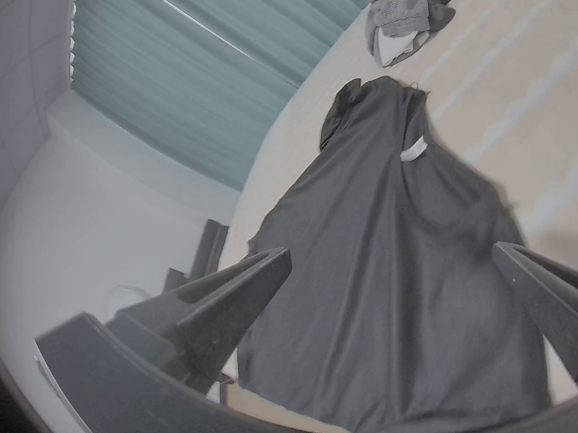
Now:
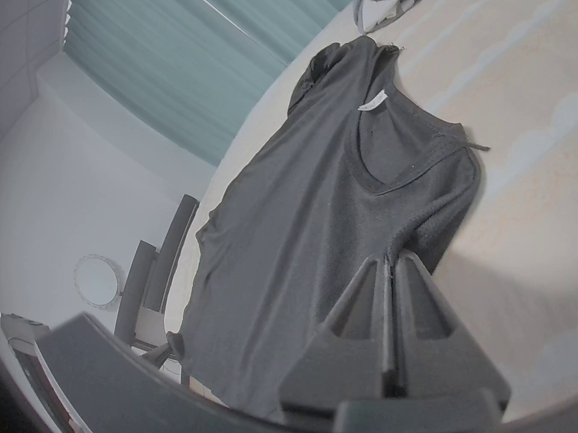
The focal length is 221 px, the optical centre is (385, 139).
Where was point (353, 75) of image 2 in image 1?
[385, 116]
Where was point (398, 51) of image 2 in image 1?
[425, 95]
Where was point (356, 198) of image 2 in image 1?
[416, 238]
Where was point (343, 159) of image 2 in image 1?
[395, 205]
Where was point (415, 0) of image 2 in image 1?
[430, 33]
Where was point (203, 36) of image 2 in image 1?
[211, 65]
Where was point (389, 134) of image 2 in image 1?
[434, 180]
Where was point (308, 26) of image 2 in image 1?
[313, 45]
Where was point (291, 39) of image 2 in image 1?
[298, 60]
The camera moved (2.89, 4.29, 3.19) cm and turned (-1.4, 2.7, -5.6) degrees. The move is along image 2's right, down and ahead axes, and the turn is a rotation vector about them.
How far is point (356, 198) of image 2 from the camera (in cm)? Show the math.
Same point in image 1: (416, 238)
Lens distortion: too large to triangulate
Estimated depth ≈ 15.0 cm
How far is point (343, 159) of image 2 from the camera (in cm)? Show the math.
Same point in image 1: (395, 205)
Lens distortion: small
With the camera's turn undone = (395, 205) rotated by (1.4, -2.7, 5.6) degrees = (378, 199)
Parallax in y = 199 - 159 = 40 px
Pixels from centre = 199 - 139 = 60 px
Depth = (focal length * move down - pixels from centre * move ahead) / parallax = (221 * 4.29 - 60 * 3.19) / 40 = (948.09 - 191.4) / 40 = 756.69 / 40 = 18.9 cm
